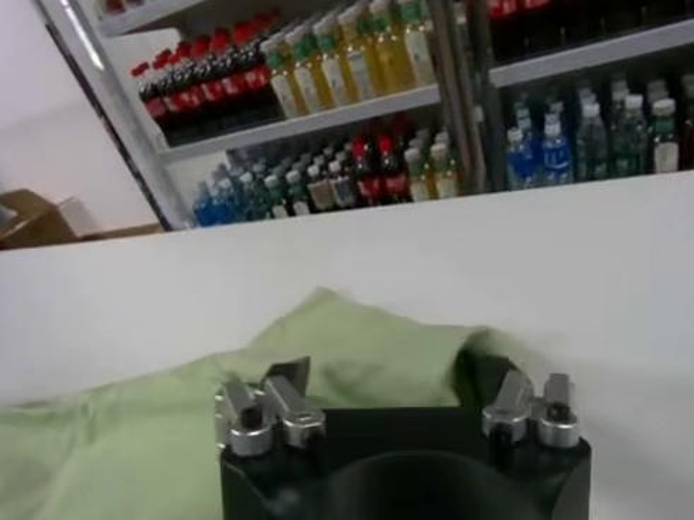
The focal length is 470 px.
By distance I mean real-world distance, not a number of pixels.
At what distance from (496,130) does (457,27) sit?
233 mm

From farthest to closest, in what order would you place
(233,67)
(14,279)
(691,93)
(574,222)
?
1. (233,67)
2. (691,93)
3. (14,279)
4. (574,222)

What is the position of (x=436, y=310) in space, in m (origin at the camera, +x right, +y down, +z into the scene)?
(0.055, 0.031, 0.285)

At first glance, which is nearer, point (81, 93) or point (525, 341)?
point (525, 341)

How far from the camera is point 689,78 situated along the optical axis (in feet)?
3.191

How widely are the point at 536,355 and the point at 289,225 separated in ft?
0.974

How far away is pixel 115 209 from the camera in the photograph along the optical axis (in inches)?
103.61

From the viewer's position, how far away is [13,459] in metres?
0.311

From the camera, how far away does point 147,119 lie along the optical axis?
213.1 centimetres

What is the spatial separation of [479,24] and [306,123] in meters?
0.470

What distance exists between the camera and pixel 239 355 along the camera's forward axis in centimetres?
31.7

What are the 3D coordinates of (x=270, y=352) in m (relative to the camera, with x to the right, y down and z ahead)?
(-0.049, 0.060, 0.307)

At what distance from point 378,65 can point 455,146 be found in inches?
10.71

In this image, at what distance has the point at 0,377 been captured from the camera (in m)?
0.408

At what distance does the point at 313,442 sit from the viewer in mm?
161

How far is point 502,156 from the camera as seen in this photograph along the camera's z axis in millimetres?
1062

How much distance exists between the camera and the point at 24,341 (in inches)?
17.94

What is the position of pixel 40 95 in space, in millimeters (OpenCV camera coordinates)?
(-1467, -789, 2343)

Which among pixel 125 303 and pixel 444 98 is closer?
pixel 125 303

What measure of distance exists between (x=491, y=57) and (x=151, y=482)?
101.2 cm

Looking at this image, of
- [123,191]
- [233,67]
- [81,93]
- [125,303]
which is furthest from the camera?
[123,191]

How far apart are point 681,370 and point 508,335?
80 millimetres

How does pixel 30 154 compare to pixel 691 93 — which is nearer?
pixel 691 93
